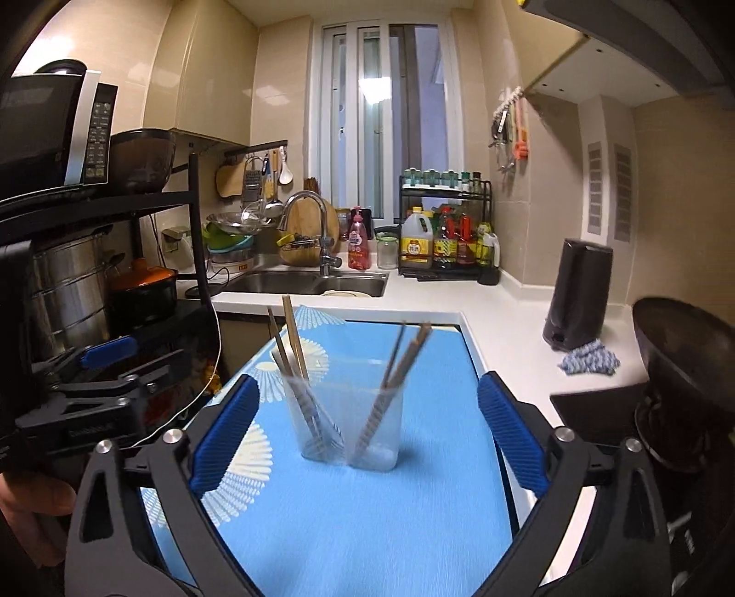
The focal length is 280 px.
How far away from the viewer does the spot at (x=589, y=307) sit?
Approx. 18.2 inches
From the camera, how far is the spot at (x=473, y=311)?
Approx. 30.2 inches
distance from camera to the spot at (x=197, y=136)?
Approx. 33.8 inches
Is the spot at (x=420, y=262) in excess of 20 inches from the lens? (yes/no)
Yes
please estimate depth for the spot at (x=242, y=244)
Approx. 48.1 inches
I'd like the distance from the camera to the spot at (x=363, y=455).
Approx. 13.4 inches
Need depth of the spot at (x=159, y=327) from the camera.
Approx. 26.0 inches
